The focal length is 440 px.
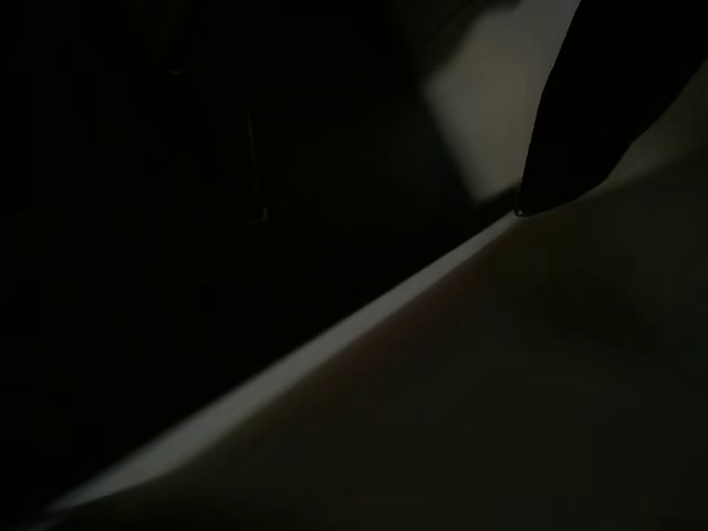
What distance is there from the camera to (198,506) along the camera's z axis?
12.3 centimetres
